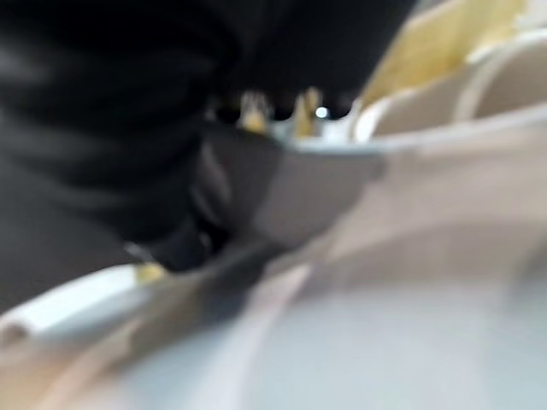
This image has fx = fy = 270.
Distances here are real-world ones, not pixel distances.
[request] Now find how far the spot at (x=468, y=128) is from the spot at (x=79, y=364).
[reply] 186 mm
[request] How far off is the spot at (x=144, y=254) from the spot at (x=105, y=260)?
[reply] 18 mm
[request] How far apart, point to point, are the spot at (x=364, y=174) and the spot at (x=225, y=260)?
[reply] 70 mm
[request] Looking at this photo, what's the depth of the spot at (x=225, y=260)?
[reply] 121 mm
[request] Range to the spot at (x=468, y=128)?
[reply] 103 mm
